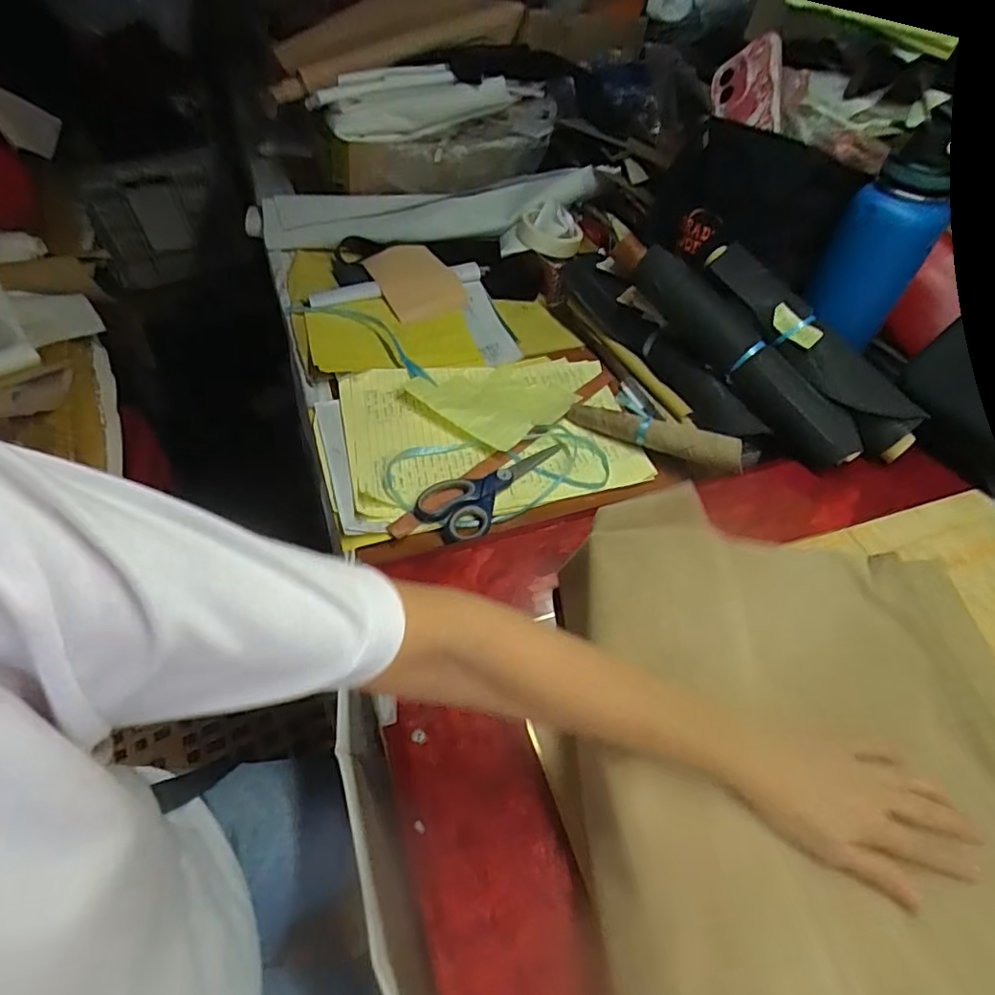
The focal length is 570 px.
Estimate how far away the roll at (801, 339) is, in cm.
62.4
